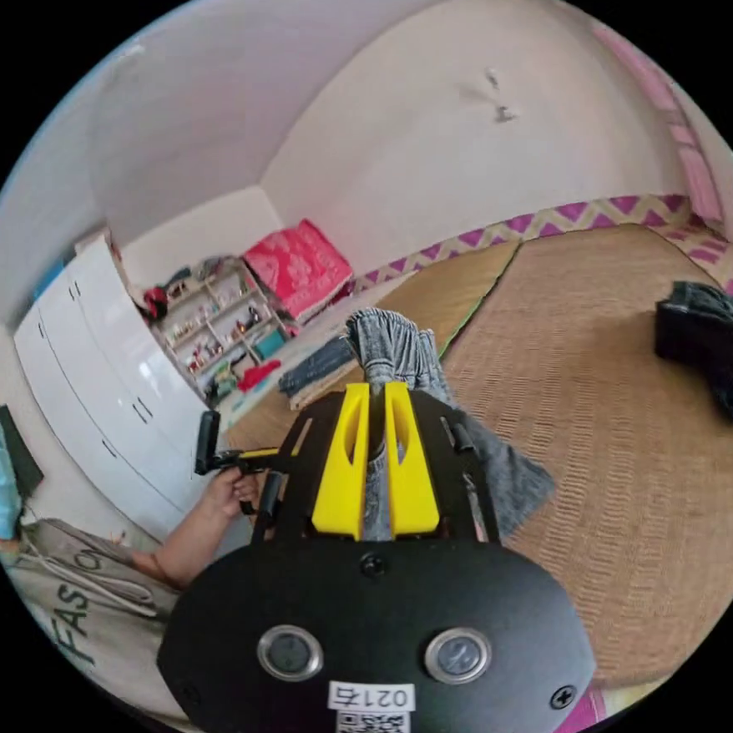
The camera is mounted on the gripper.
estimated 3D distance, the point at x=467, y=366 to the point at x=237, y=276: 361 cm
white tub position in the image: no white tub in this image
the shelf distance from viewpoint: 310 cm
the point at x=480, y=400 camera depth: 56 cm
